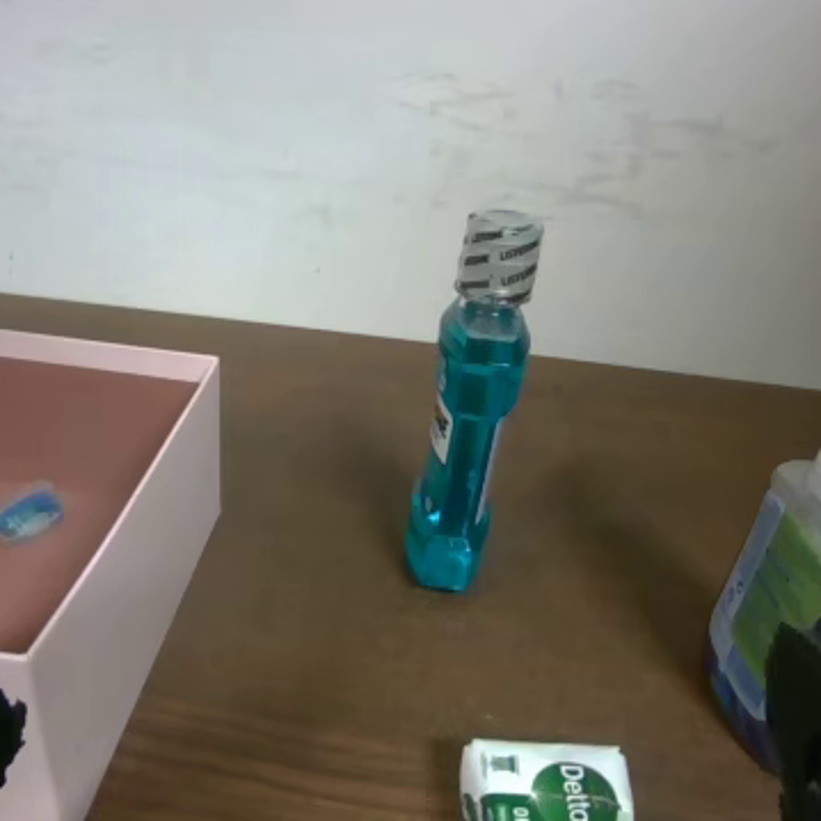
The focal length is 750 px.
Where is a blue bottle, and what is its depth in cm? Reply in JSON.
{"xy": [481, 330], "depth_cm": 29.9}
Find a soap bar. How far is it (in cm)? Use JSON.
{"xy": [527, 780], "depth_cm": 24.1}
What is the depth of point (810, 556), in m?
0.262
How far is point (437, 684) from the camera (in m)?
0.310
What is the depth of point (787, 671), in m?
0.083
